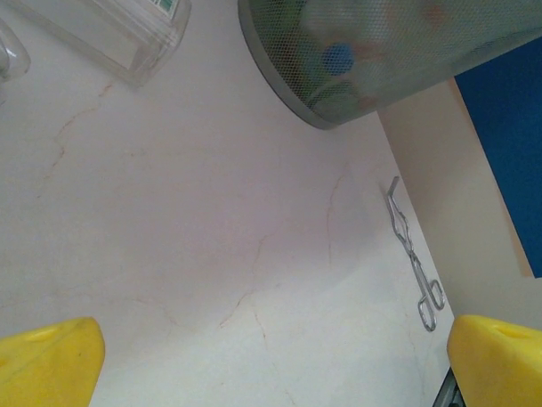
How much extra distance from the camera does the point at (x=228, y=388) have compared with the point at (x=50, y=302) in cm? approx. 5.9 centimeters
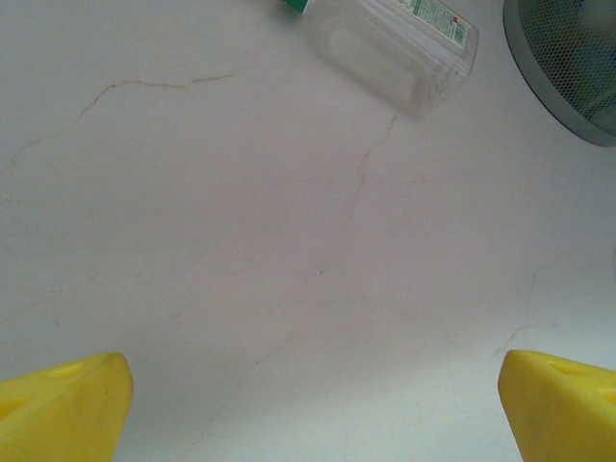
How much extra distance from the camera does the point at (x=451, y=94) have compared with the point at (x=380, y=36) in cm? approx. 7.5 centimeters
